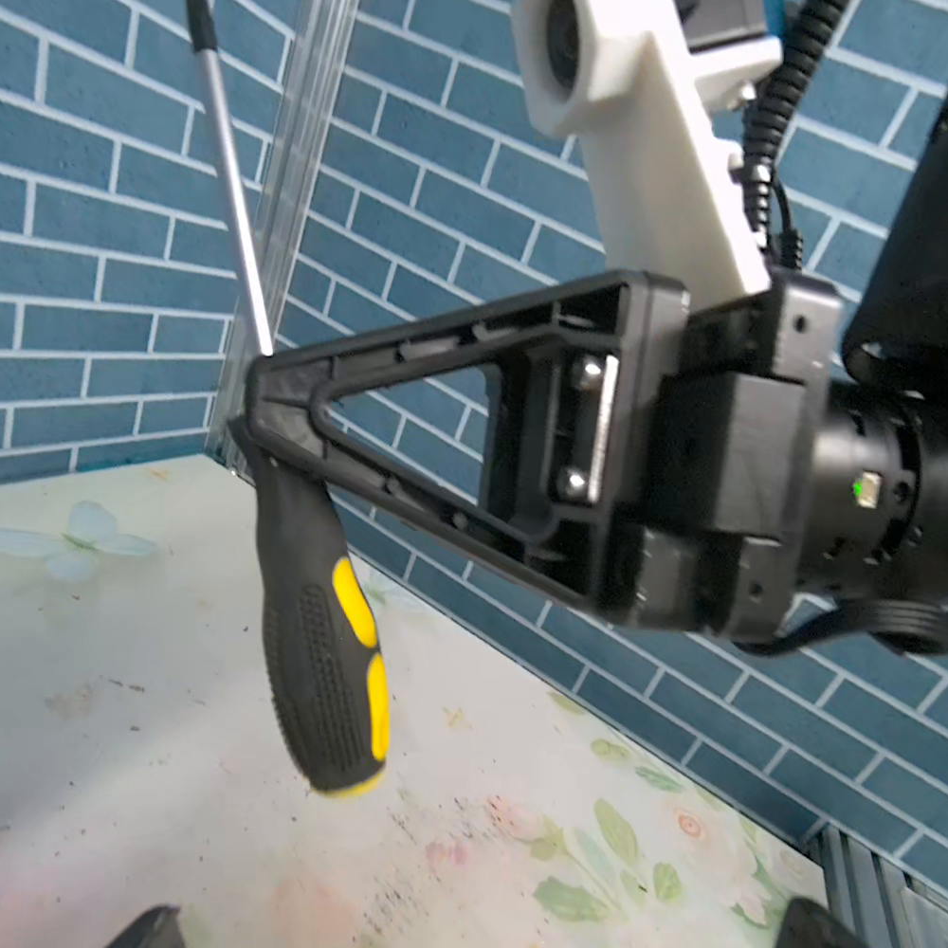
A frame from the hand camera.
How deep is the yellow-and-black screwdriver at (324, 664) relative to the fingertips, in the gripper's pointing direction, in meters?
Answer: 0.034 meters.
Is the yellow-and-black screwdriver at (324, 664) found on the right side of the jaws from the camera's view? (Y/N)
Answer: N.
